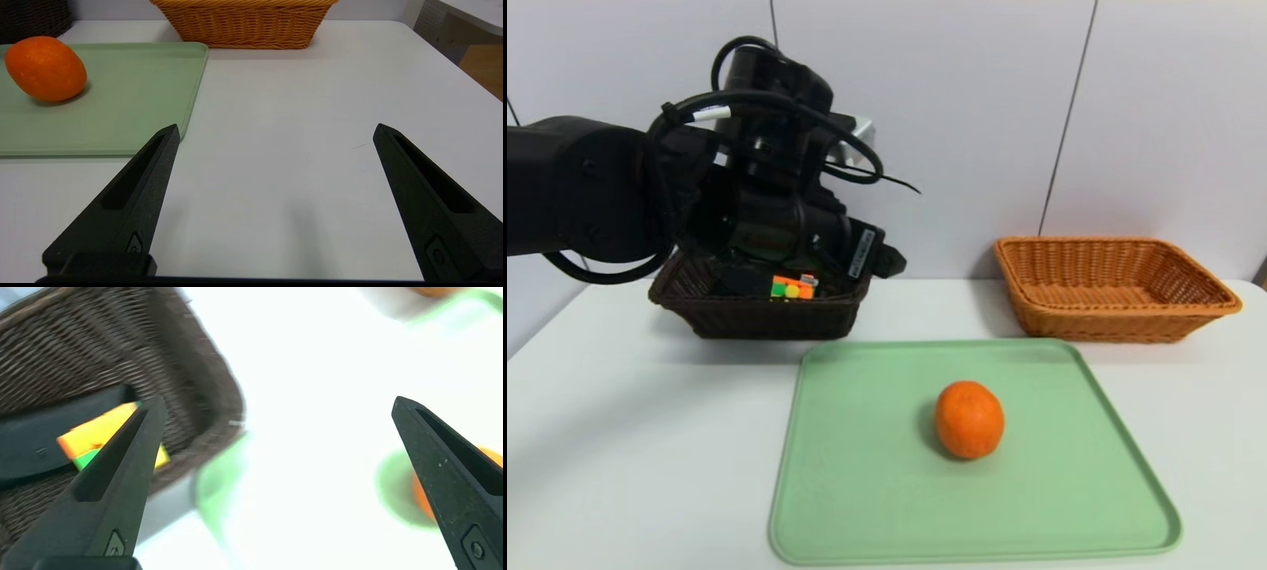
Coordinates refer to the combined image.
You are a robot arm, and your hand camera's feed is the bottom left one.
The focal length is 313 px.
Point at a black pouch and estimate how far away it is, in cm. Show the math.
Position in the image: (20, 442)
Edges: (38, 408), (54, 474)
Size in pixels = sqrt((54 - 38)^2 + (474 - 408)^2) = 68 px
Real size ≈ 6.3 cm
Depth = focal length * real size / size in pixels = 313 * 6.3 / 68 = 29.0 cm
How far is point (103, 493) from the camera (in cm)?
7.8
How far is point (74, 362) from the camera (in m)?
0.315
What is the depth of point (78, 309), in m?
0.276
